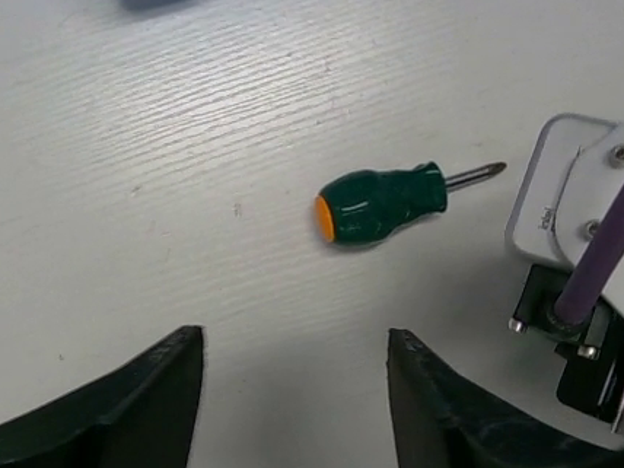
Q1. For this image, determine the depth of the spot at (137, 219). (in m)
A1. about 0.276 m

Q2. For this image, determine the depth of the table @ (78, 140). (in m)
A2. about 0.273 m

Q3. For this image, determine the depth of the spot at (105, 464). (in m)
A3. about 0.082 m

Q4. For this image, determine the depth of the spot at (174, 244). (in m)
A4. about 0.278 m

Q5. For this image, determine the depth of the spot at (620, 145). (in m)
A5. about 0.142 m

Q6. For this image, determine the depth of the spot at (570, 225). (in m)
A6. about 0.143 m

